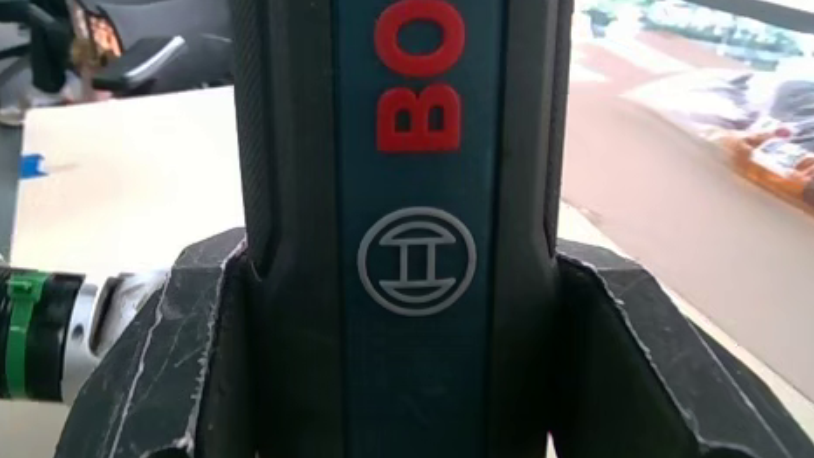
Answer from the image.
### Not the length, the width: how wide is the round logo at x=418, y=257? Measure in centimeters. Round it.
about 1cm

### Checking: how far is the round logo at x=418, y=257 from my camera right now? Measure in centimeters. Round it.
about 7cm

